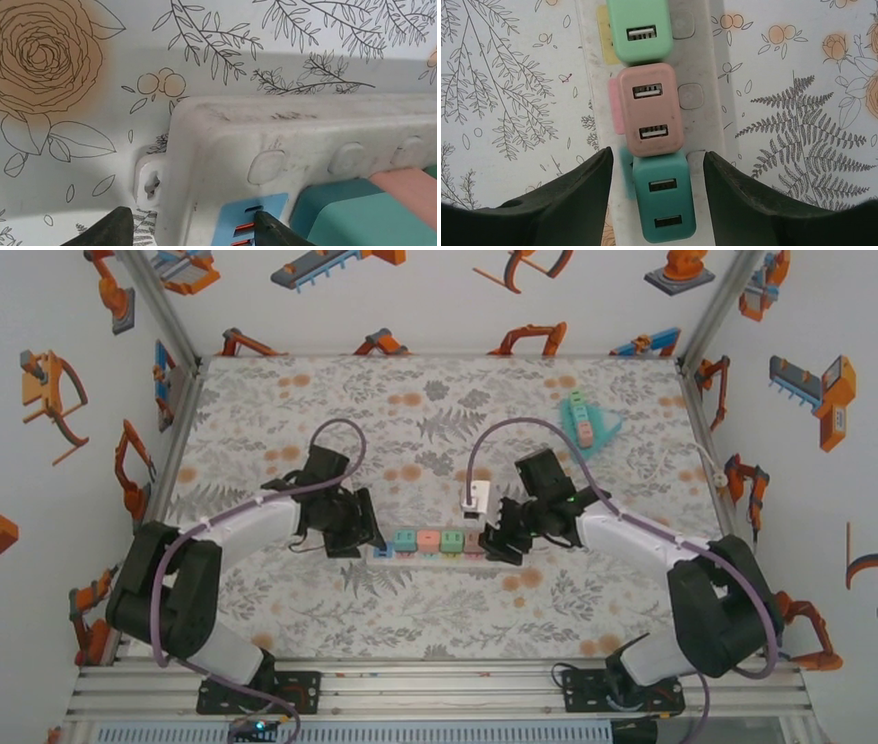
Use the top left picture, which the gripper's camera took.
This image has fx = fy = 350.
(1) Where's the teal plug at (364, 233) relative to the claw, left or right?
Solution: right
